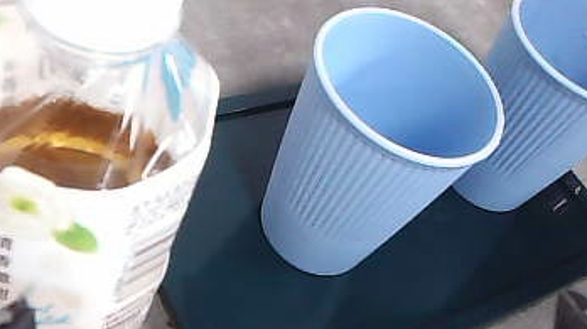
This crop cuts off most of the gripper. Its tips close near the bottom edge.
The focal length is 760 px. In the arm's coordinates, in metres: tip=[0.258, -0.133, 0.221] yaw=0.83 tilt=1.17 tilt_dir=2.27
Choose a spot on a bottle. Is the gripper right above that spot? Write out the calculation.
Bottle: at (70, 100)
Where the gripper would land: below the picture
Offset right in the picture ~ -0.047 m
Offset up in the picture ~ 0.052 m
Picture right, in the arm's axes = (cos(yaw), sin(yaw)) = (cos(0.83), sin(0.83)) = (0.675, 0.738)
Picture up, in the arm's axes = (-sin(yaw), cos(yaw)) = (-0.738, 0.675)
Move = offset right * picture right + offset up * picture up = -0.047 * (0.675, 0.738) + 0.052 * (-0.738, 0.675) = (-0.070, 0.000) m
Target = tip + move = (0.258, -0.133) + (-0.070, 0.000) = (0.188, -0.133) m
Length of the move = sqrt((-0.070)**2 + 0.000**2) = 0.070 m
Lined up (within 0.02 m)? 0.070 >= 0.02, so no
